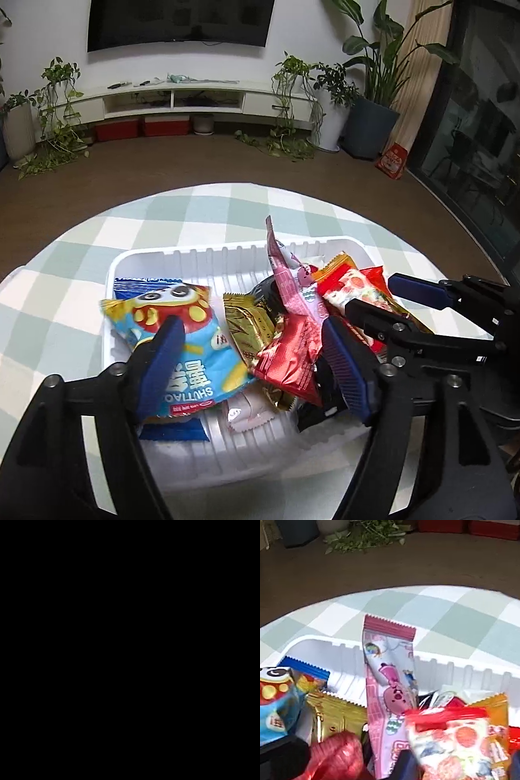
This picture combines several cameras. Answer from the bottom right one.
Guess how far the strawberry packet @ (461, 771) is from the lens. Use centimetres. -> 11.0 cm.
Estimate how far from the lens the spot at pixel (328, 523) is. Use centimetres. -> 198.2 cm.
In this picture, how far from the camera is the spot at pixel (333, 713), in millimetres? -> 166 mm.
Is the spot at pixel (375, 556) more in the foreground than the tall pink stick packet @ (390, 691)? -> No.
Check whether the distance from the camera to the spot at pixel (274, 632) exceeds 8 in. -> Yes.
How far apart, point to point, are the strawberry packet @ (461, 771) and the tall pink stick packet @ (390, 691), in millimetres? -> 59 mm.
